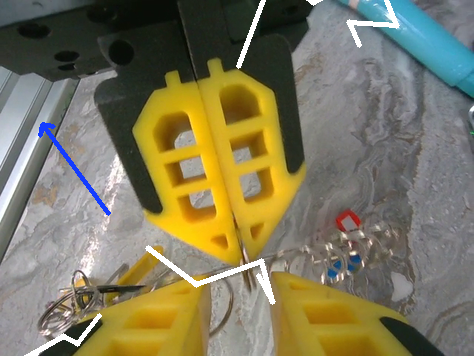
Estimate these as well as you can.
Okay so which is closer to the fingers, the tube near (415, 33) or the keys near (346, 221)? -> Nearer: the keys
